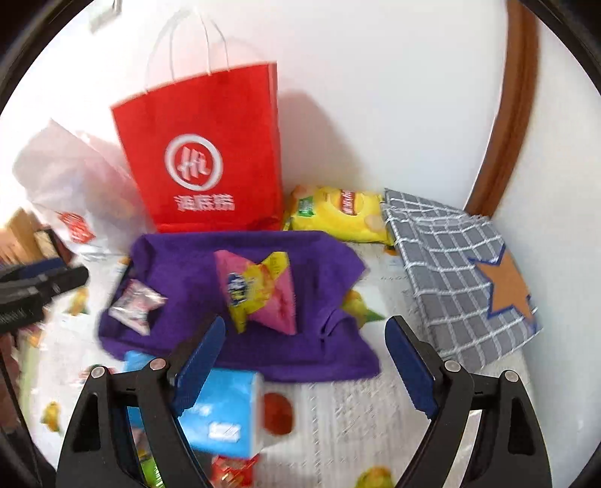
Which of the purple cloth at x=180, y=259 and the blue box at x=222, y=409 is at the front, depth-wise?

The blue box is closer.

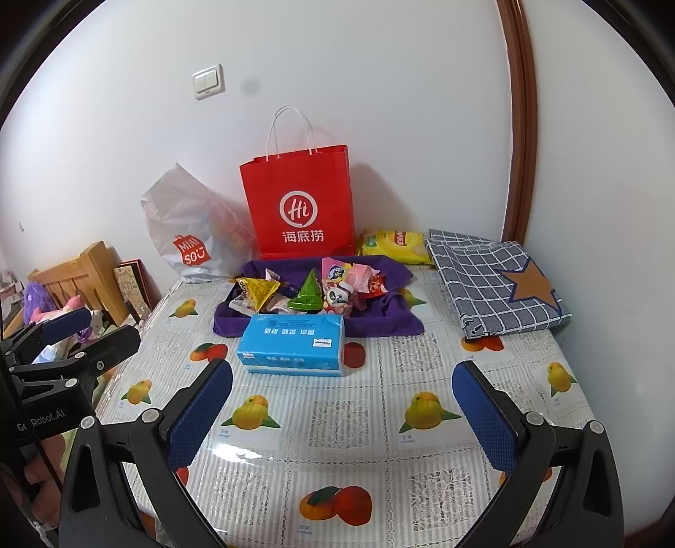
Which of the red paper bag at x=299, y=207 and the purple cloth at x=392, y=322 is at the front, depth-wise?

The purple cloth is closer.

